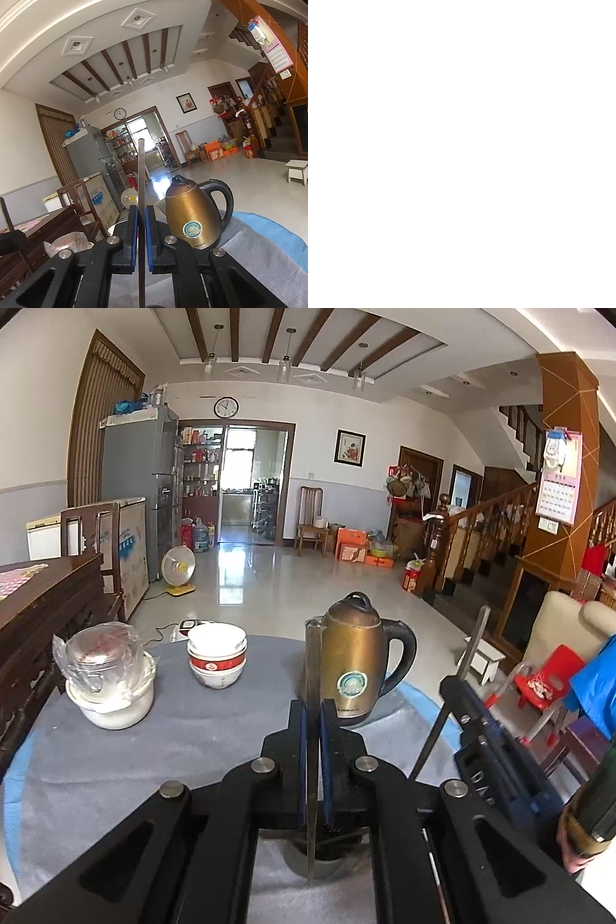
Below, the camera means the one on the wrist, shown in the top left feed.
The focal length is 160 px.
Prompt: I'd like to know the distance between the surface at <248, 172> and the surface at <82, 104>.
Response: 408.5 cm

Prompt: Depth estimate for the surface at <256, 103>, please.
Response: 250.1 cm

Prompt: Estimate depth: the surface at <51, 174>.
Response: 210.0 cm

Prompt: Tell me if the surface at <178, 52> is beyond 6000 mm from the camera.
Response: No

